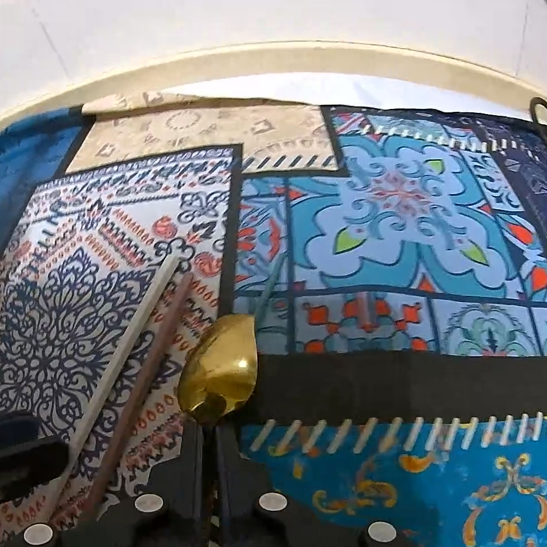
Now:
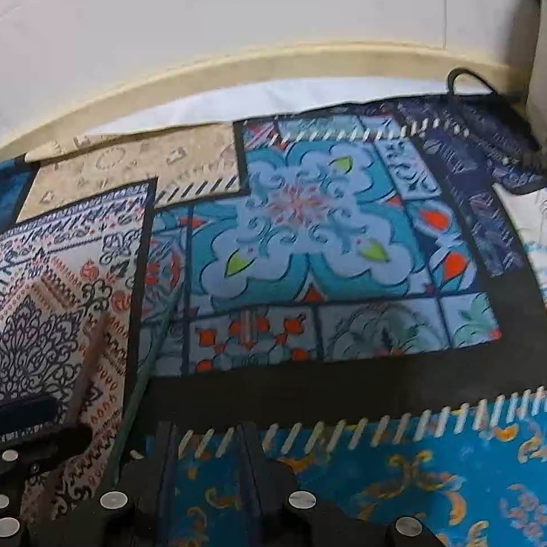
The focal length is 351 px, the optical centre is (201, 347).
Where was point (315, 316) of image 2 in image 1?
[430, 307]
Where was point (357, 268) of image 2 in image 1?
[461, 266]
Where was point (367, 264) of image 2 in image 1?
[470, 264]
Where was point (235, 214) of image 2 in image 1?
[337, 192]
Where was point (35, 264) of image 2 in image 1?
[91, 215]
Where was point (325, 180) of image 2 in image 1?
[423, 177]
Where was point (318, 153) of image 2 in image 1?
[412, 150]
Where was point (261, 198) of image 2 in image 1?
[363, 181]
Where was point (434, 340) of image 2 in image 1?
[529, 346]
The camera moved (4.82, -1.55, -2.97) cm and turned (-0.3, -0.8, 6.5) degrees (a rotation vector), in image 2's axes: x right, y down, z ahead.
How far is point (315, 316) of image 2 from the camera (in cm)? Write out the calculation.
Same point in image 1: (430, 307)
Lens distortion: too large to triangulate
Depth by eye ≈ 16.3 cm
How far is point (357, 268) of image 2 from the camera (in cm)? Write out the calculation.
Same point in image 1: (461, 266)
Lens distortion: too large to triangulate
Depth by eye ≈ 16.6 cm
